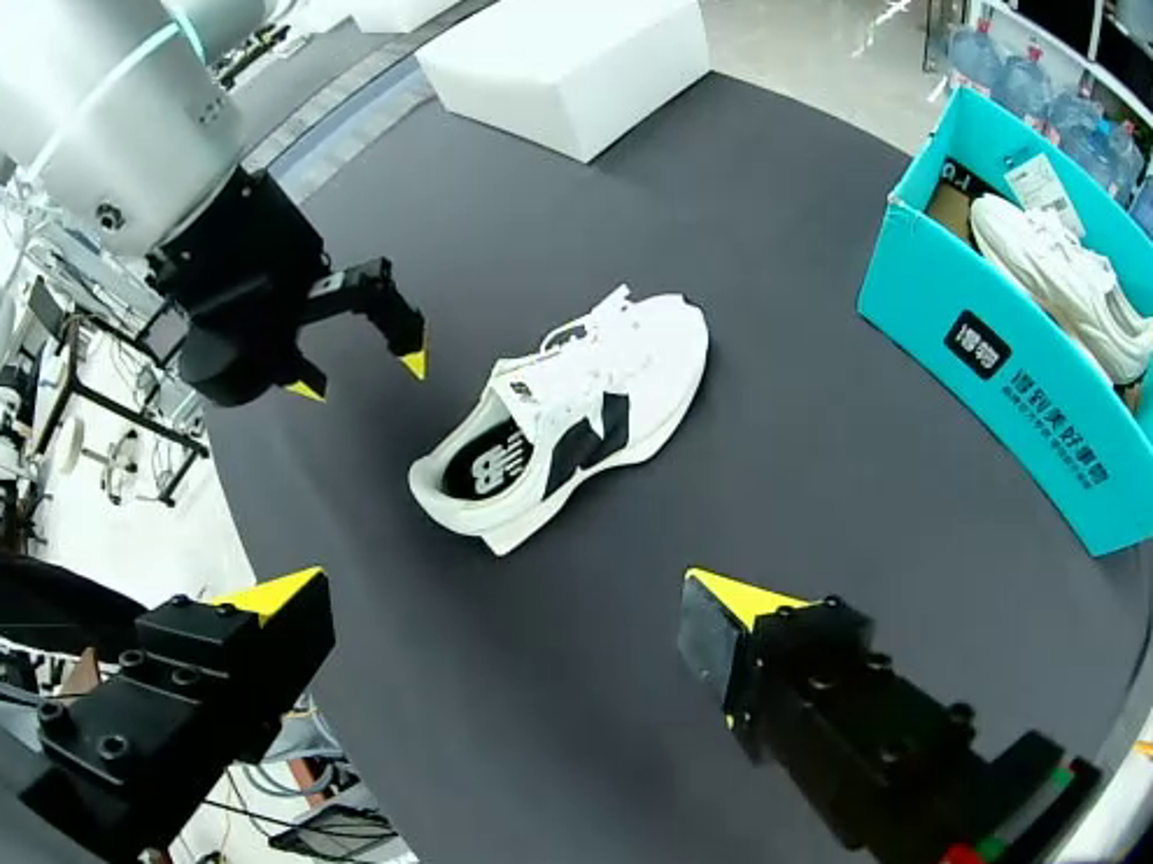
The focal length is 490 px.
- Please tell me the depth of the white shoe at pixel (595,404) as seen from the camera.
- 36.7 centimeters.
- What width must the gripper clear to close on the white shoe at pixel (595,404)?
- 11.0 centimeters.
